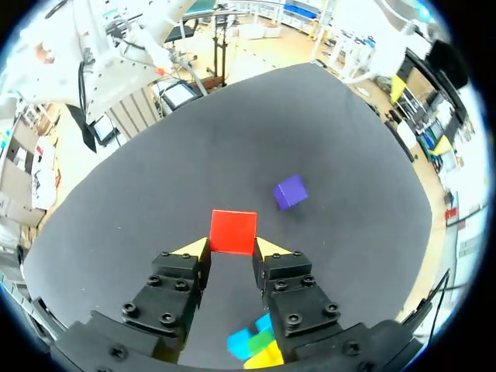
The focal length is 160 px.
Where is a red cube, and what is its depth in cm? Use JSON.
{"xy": [232, 230], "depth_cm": 11.4}
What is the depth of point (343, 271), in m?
0.178
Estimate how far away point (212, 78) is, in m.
1.279
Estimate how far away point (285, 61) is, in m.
1.694
